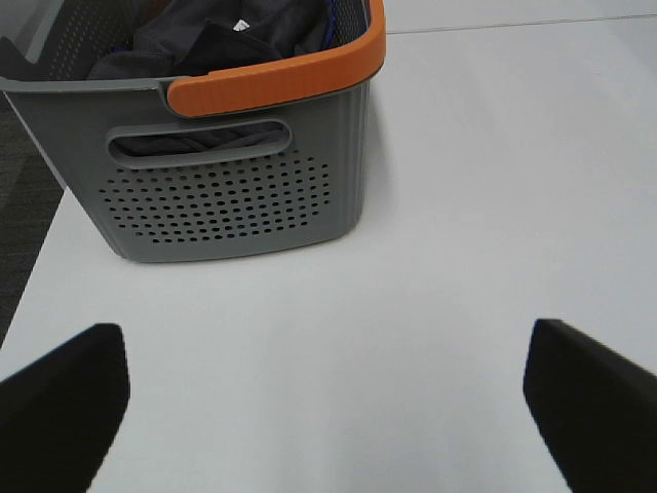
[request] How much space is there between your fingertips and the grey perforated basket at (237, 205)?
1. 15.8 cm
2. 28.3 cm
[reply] 2.
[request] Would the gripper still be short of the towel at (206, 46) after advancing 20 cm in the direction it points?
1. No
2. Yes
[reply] 2.
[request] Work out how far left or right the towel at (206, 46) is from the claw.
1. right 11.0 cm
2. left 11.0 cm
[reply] 2.
